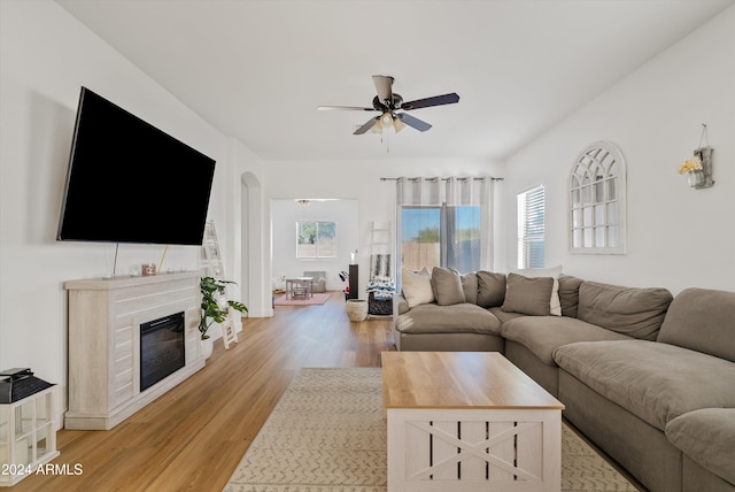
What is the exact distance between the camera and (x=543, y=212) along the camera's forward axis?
5074 millimetres

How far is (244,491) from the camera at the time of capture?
1756 millimetres

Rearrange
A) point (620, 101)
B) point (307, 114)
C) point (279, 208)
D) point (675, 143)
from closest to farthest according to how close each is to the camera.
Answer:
point (675, 143) → point (620, 101) → point (307, 114) → point (279, 208)

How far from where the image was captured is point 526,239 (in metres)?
5.69

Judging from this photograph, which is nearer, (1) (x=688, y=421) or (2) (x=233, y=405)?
(1) (x=688, y=421)

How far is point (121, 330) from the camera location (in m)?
2.52

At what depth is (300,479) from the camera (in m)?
1.84

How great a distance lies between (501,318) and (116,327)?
3.36 meters

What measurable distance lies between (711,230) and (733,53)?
1135mm

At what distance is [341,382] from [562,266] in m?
2.93

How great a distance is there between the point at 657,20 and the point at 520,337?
2.50 metres

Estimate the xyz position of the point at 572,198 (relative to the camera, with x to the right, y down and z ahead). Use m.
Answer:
(2.37, -0.55, 4.21)

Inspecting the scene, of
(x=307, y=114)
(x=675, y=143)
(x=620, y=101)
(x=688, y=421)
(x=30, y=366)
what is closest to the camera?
(x=688, y=421)

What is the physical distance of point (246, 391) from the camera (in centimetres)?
305

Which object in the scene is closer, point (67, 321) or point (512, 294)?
point (67, 321)

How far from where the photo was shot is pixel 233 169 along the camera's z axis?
5.08 metres

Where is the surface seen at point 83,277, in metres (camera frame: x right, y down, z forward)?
(-2.01, 0.22, 2.58)

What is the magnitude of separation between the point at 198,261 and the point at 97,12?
8.32 ft

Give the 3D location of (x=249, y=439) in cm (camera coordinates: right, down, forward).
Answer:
(-73, 120, 227)

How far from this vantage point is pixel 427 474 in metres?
1.67

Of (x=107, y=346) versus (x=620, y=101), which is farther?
(x=620, y=101)

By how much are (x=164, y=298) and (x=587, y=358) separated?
126 inches

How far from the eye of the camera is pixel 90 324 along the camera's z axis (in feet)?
7.91
